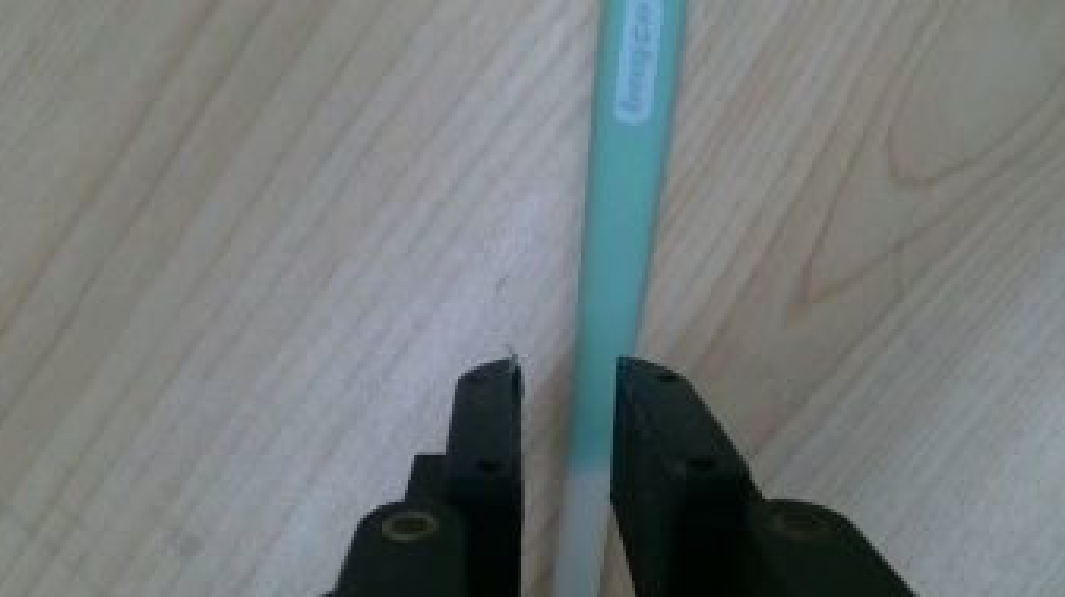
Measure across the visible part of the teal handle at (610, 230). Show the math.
Actual size ~ 1.3 cm
Edge pixels: (586, 228), (652, 234)
Size in the image = sqrt((652 - 586)**2 + (234 - 228)**2) = 66 px
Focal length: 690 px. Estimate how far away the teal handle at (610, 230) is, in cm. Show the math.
Distance from the camera = focal length * actual size / size in the image = 690 * 1.3 / 66 = 13.6 cm
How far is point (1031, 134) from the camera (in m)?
0.125
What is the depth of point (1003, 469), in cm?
12.7
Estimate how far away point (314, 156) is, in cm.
13.9
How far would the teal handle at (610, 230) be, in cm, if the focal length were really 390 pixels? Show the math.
Distance from the camera = focal length * actual size / size in the image = 390 * 1.3 / 66 = 7.7 cm
